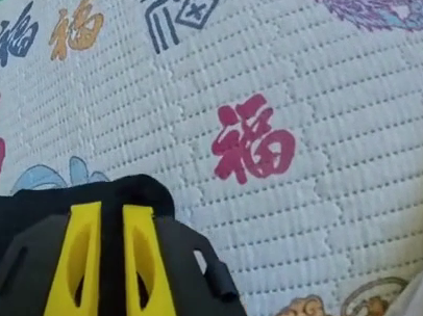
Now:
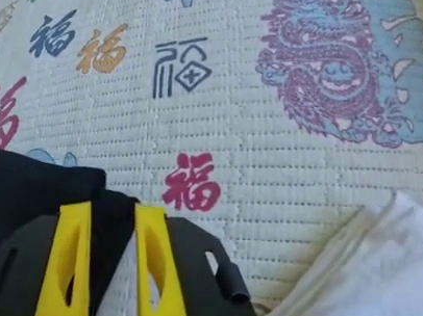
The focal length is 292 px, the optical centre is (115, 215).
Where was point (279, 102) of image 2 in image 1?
[319, 5]
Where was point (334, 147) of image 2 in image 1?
[406, 40]
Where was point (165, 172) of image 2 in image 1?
[207, 138]
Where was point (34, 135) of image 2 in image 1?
[26, 151]
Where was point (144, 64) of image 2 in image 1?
[131, 22]
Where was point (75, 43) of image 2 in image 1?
[42, 33]
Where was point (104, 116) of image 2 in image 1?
[103, 98]
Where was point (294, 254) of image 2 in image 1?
[416, 193]
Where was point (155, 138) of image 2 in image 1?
[178, 100]
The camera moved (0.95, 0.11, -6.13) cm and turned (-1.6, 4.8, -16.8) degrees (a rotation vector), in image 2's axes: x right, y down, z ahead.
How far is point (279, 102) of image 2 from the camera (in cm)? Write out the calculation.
Match in image 1: (319, 5)
Lens distortion: too large to triangulate
Estimated depth ≈ 17.0 cm
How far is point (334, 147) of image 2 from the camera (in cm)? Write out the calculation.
Match in image 1: (406, 40)
Lens distortion: too large to triangulate
Estimated depth ≈ 15.0 cm
